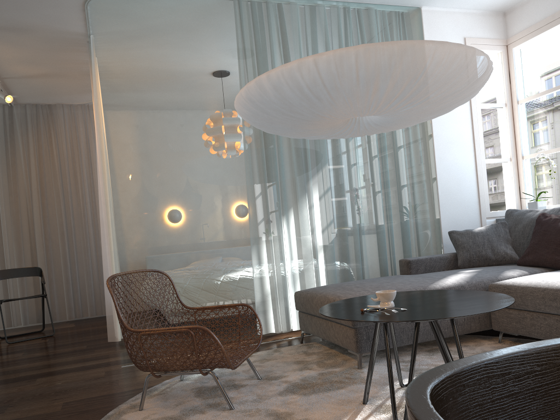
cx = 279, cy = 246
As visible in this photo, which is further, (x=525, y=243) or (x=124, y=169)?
(x=525, y=243)

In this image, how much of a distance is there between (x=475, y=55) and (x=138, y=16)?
2.49 metres

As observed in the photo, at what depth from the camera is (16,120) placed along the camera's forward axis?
5942 mm

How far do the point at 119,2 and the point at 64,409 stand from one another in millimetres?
2829

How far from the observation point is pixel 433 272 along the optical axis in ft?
12.6

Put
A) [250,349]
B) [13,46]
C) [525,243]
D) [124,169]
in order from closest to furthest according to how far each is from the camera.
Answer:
[250,349] < [124,169] < [525,243] < [13,46]

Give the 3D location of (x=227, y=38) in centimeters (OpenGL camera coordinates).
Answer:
(-41, 163, -380)

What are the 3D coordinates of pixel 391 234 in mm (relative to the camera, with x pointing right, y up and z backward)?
(985, 101, -4257)

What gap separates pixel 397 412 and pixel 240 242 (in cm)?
203

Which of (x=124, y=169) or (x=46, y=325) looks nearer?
(x=124, y=169)

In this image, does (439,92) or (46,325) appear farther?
(46,325)

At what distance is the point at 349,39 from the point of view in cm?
415

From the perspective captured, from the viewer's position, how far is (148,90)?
3.60 metres

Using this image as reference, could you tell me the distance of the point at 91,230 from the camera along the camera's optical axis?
20.4ft

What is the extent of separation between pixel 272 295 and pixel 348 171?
4.06 feet

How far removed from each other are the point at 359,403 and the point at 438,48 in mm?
1671

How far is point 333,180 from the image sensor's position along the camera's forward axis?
408cm

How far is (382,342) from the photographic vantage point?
2.90m

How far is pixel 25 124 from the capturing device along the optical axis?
6.00m

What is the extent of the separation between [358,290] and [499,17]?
333 centimetres

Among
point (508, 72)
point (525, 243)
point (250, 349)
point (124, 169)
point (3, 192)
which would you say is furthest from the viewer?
point (3, 192)

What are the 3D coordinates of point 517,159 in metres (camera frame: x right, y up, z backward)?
(2.31, 0.85, -4.71)

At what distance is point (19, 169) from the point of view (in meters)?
5.97
